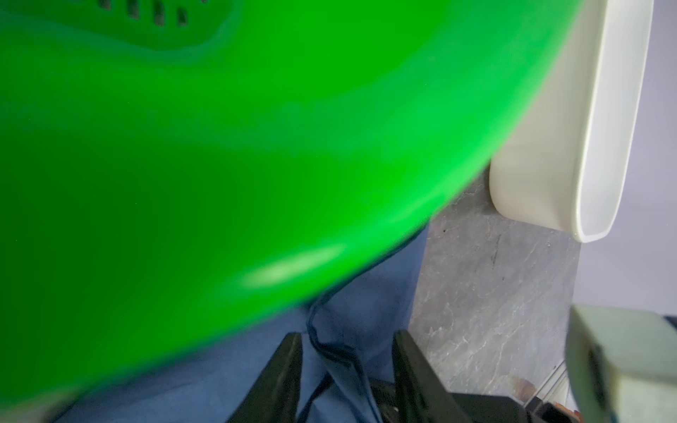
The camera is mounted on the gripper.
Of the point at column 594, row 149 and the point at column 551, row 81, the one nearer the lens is the point at column 551, row 81.
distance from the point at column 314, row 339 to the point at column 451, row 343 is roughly 0.155 meters
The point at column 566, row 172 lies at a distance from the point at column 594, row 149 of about 0.156 meters.
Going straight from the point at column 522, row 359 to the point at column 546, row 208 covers 0.263 meters.
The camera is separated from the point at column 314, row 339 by 0.126 meters.
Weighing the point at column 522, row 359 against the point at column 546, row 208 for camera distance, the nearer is the point at column 546, row 208.
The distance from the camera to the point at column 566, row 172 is 0.168 meters.
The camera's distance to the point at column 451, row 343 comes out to 0.218 meters.
